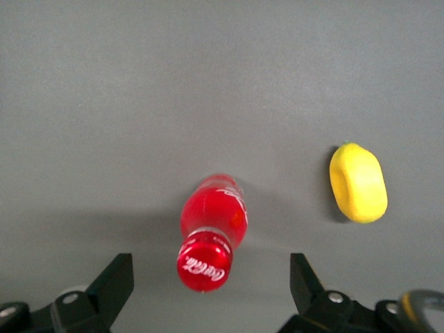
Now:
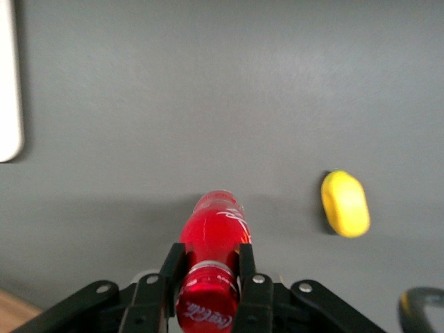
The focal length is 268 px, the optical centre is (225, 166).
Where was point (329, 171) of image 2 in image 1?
[338, 146]
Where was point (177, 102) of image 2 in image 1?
[160, 62]
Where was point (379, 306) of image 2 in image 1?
hidden
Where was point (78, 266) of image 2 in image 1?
[35, 260]
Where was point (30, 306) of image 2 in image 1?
out of view
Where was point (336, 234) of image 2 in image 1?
[347, 220]
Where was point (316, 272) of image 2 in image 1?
[323, 269]
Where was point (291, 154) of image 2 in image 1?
[293, 125]
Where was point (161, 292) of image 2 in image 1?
on the gripper
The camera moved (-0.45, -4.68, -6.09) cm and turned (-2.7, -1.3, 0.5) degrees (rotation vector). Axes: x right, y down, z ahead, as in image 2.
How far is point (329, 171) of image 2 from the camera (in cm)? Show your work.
Same point in image 1: (338, 146)
Lens distortion: small
Corrected for the turn = (338, 146) rotated by (2.7, 1.3, -0.5) degrees = (346, 132)
Disparity in y = 132 − 171 = -39 px
Pixels from centre = 132 − 166 = -34 px
Depth = (focal length × move down − pixels from centre × move ahead) / disparity = (268 × (-4.68) − (-34) × (-6.09)) / (-39) = (-1254.24 − 207.06) / (-39) = -1461.3 / (-39) = 37.5 cm
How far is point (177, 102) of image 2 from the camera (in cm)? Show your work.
Same point in image 1: (160, 62)
Lens distortion: small
Corrected for the turn = (160, 62) rotated by (2.7, 1.3, -0.5) degrees = (164, 48)
Disparity in y = 48 − 102 = -54 px
Pixels from centre = 48 − 166 = -118 px
Depth = (focal length × move down − pixels from centre × move ahead) / disparity = (268 × (-4.68) − (-118) × (-6.09)) / (-54) = (-1254.24 − 718.62) / (-54) = -1972.86 / (-54) = 36.5 cm
